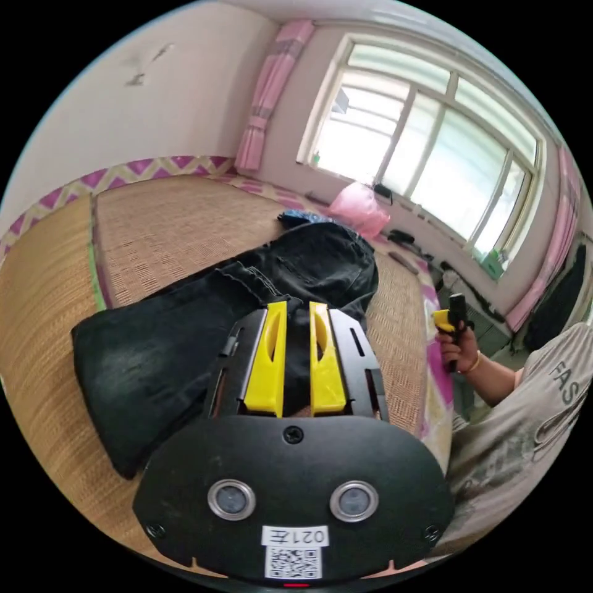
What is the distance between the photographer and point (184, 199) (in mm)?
879

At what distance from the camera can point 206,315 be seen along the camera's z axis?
341mm

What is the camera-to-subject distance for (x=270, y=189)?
5.509 feet

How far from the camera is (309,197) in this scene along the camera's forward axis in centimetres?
188.3

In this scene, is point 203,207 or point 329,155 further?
point 329,155

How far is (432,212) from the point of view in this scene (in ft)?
4.98

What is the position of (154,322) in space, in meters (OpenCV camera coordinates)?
(-0.305, 0.043, 0.288)

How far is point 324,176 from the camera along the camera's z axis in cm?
173.9

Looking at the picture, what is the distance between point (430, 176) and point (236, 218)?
7.013 ft

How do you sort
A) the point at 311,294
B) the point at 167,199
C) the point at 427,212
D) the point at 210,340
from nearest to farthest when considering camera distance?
1. the point at 210,340
2. the point at 311,294
3. the point at 167,199
4. the point at 427,212

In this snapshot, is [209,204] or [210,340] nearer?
[210,340]

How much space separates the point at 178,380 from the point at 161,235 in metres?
0.61

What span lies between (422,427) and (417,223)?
81.85 inches

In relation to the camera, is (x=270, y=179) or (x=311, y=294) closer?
(x=311, y=294)

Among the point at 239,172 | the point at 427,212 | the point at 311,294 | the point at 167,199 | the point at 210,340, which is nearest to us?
the point at 210,340

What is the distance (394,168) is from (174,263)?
2300 mm

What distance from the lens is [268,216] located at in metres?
0.97

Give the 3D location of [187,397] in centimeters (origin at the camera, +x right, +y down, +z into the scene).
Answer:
(-17.9, 15.2, 21.7)

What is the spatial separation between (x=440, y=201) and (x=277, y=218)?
1940 mm

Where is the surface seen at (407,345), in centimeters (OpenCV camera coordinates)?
(37.4, 15.0, 51.9)

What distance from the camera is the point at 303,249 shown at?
67.9 cm

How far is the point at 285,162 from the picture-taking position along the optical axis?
182.5 centimetres

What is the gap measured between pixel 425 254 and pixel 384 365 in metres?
1.96
